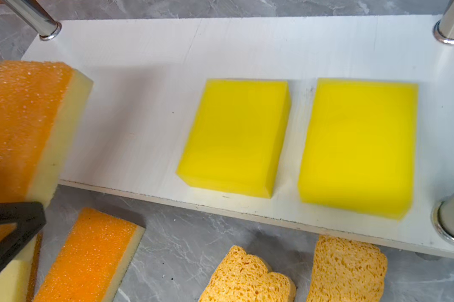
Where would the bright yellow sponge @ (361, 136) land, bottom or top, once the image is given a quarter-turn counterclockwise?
top
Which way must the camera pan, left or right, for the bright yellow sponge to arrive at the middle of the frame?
right
